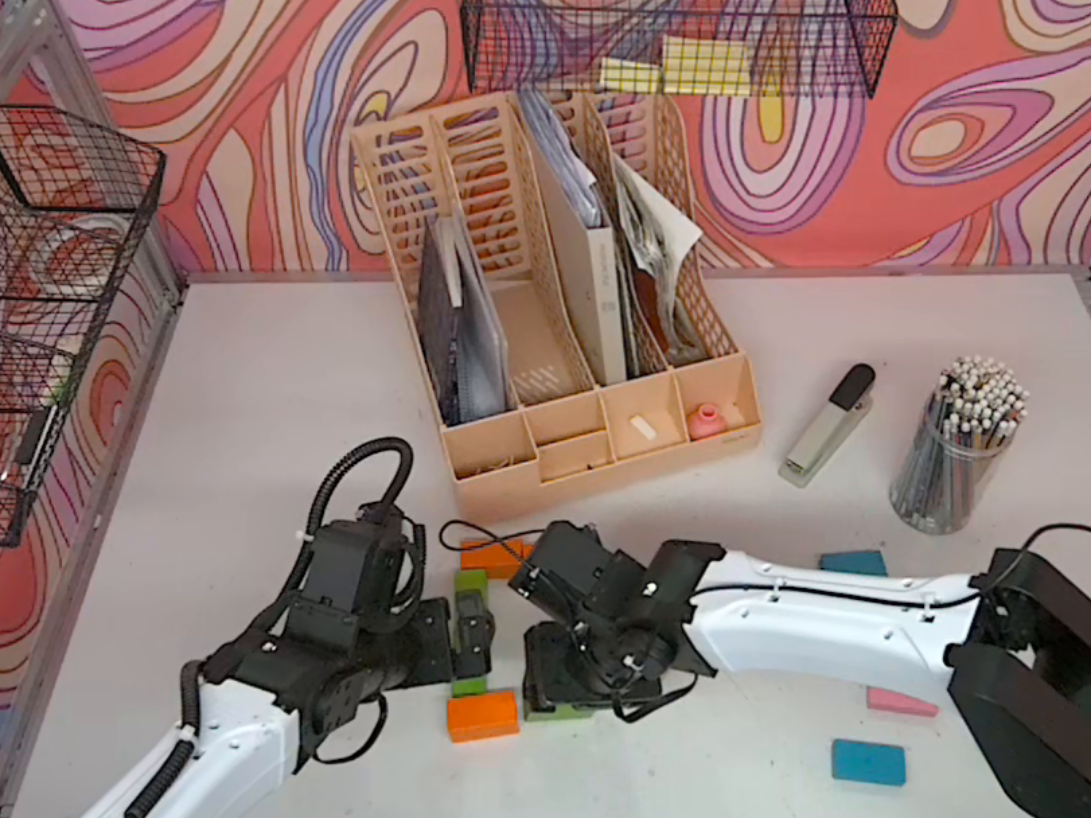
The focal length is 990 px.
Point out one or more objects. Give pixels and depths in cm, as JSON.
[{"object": "beige plastic file organizer", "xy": [572, 320], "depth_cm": 105.8}, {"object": "yellow sticky notes pad", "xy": [712, 67], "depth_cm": 84.1}, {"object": "teal block", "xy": [881, 766], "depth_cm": 85.1}]
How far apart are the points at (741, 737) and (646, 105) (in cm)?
65.3
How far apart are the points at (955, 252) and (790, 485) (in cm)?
43.2
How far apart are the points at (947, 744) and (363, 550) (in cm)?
55.3
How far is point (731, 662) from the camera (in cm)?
61.6
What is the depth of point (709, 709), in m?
0.892
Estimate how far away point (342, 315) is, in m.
1.242
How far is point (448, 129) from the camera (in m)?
1.011
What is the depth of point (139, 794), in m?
0.503
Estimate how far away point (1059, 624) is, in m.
0.504
